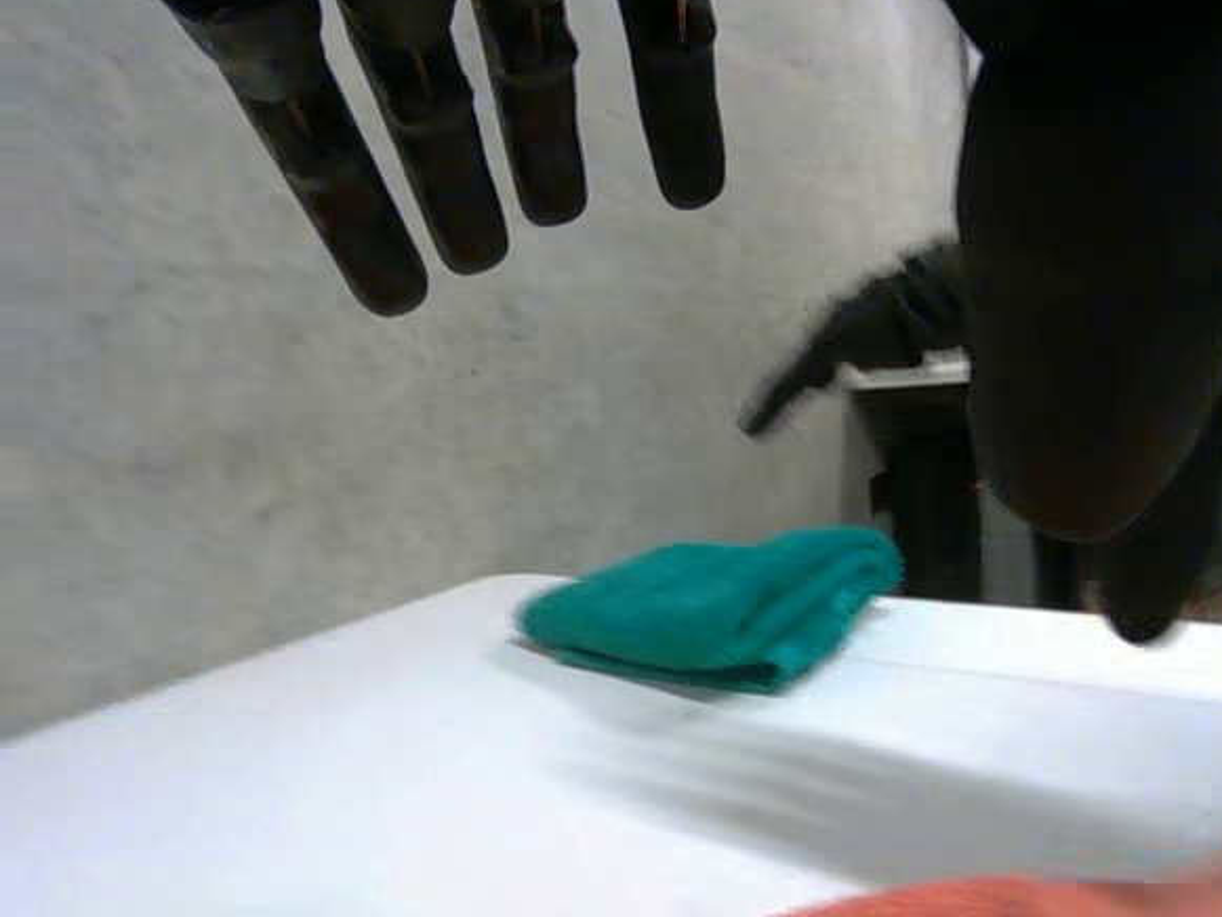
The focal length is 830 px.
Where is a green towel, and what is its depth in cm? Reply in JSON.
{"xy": [718, 617], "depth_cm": 44.9}
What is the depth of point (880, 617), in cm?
57.6
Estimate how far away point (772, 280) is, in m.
1.401
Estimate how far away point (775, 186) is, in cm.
141.7
